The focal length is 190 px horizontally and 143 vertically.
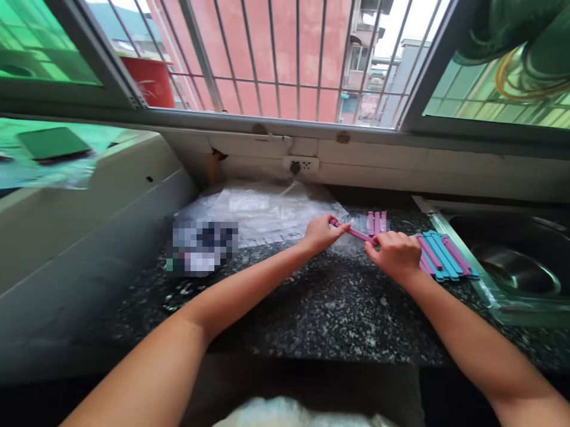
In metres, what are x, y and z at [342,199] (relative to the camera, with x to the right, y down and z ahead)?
(0.189, -0.062, 0.590)

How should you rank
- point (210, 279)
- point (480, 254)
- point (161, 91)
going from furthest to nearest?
point (161, 91) > point (480, 254) > point (210, 279)

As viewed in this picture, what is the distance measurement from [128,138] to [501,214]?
1065 millimetres

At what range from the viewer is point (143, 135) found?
19.92 inches

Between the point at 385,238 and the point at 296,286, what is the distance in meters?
0.208

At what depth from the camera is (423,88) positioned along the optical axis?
41.6 centimetres

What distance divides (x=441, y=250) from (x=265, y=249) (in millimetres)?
408

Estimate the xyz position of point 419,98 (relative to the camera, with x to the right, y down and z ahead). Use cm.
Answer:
(35.2, -40.5, 43.2)

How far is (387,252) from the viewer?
0.293 metres

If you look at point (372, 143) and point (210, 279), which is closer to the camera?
point (210, 279)

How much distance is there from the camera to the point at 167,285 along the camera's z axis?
39.1 centimetres

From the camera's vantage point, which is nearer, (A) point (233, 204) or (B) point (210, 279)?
(B) point (210, 279)

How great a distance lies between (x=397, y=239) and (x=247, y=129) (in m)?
0.549

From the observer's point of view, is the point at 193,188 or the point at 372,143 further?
the point at 193,188

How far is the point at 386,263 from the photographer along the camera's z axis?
0.293 meters

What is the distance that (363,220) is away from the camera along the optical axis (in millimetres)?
489

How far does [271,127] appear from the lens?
1.786 ft

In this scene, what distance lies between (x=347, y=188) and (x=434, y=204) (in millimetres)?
305

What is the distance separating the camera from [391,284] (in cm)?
33.9

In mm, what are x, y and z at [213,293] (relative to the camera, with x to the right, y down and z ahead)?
(-87, 135, 261)

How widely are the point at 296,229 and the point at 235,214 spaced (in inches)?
6.56

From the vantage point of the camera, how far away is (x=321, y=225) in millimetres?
357

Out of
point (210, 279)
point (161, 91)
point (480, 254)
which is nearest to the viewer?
point (210, 279)
